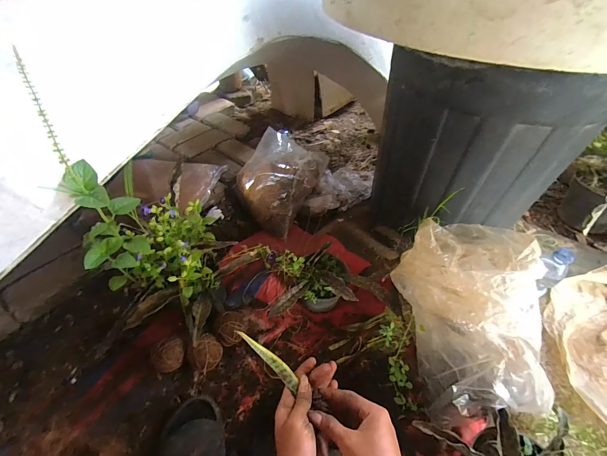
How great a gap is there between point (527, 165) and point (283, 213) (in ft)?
1.973

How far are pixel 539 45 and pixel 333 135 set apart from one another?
966 millimetres

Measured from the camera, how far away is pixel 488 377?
0.498 meters

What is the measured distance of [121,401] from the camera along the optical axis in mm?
600

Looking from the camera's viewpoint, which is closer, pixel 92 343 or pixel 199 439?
pixel 199 439

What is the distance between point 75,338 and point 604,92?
1.160 meters

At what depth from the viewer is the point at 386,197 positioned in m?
0.809

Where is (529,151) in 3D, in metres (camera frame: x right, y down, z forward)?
(0.413, -0.140, 0.541)

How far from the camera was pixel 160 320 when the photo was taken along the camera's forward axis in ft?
2.374

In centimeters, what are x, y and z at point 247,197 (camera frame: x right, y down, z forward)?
(-16.7, -9.1, 88.8)

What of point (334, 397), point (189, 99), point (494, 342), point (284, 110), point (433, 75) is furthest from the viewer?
point (284, 110)

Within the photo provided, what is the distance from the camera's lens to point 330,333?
71.7cm

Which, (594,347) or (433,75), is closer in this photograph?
(433,75)

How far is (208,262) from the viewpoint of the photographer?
0.687 metres

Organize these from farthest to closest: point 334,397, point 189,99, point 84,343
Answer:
point 84,343 > point 189,99 > point 334,397

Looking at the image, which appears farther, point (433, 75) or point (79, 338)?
point (79, 338)

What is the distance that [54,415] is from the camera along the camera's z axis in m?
0.584

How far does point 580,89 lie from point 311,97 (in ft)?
3.392

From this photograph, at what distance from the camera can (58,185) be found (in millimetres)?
466

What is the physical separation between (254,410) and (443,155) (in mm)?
640

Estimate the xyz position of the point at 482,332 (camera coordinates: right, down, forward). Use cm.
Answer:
(27.6, 16.1, 45.5)

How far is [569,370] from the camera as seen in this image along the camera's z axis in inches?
24.67

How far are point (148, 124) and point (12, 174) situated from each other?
216 millimetres
